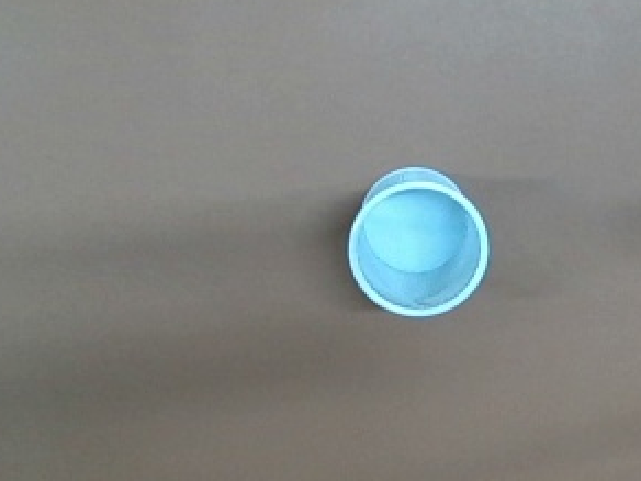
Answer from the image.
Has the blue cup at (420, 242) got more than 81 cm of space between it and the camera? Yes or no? No
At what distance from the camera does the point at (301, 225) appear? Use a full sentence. From where the picture was taken, the point at (301, 225) is about 64.8 cm away.
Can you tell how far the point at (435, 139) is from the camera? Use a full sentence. The picture puts the point at (435, 139) at a depth of 62.7 cm.
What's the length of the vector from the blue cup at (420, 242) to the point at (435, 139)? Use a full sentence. As the crow flies, the blue cup at (420, 242) to the point at (435, 139) is 7.8 cm.
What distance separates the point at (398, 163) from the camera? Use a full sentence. From the look of it, the point at (398, 163) is 63.3 cm from the camera.
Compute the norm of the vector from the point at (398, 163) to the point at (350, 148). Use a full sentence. distance from the point at (398, 163) to the point at (350, 148) is roughly 3.8 cm
